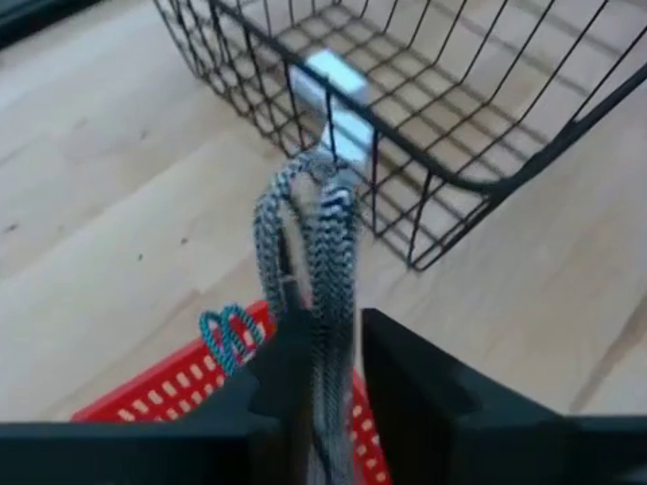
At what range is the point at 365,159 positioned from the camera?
30.7 centimetres

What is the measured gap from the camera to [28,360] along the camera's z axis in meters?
0.232

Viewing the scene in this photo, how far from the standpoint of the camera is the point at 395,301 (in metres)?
0.267

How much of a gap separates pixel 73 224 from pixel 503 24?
0.395 meters

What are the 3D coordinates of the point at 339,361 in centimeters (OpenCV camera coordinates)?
(0.3, 2.8, 10.2)

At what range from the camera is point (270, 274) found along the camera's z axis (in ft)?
0.350

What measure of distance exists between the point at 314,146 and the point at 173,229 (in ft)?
0.385

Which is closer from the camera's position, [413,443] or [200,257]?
[413,443]

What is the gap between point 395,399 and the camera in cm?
7.7

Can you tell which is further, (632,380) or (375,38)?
(375,38)

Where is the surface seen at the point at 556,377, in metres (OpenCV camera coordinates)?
(0.130, 0.076, 0.252)

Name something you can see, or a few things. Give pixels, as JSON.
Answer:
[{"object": "teal braided cable", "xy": [227, 333]}, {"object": "grey braided cord", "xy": [317, 249]}]

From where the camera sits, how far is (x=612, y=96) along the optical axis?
0.190 m

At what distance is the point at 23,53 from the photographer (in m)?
0.352

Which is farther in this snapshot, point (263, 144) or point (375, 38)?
point (375, 38)

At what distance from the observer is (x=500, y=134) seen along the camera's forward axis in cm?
34.0

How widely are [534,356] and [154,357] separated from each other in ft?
0.711

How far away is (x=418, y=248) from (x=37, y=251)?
0.245 m
